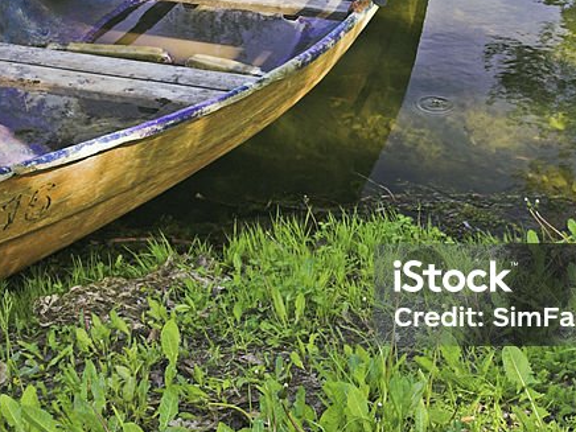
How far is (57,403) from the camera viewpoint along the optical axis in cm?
281

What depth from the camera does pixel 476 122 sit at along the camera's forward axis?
5401mm

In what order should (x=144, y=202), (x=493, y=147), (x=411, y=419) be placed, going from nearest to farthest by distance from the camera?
(x=411, y=419) → (x=144, y=202) → (x=493, y=147)

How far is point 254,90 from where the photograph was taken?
4.15 meters

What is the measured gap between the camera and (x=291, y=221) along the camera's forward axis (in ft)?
14.8

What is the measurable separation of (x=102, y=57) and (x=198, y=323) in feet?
5.30

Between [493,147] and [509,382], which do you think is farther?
[493,147]

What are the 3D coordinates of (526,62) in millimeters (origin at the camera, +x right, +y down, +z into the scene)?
(1300, -839, 5894)

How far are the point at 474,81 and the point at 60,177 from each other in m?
2.86

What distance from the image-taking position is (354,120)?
5410 millimetres

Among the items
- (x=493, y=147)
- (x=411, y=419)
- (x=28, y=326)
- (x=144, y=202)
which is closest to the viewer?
(x=411, y=419)

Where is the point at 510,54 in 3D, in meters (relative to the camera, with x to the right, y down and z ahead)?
(1.23, -0.89, 5.97)

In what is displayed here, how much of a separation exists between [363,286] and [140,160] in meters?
0.95

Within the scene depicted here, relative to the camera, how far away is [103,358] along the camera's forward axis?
3241 millimetres

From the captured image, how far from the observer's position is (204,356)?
3222 mm

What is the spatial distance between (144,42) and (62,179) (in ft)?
6.19

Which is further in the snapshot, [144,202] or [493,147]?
[493,147]

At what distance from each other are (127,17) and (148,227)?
1491mm

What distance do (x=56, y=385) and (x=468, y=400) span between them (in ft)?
3.91

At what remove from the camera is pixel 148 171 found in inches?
158

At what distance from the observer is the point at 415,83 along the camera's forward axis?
5746mm

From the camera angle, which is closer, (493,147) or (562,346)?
(562,346)

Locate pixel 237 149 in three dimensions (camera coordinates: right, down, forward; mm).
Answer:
(-242, -314, 5094)
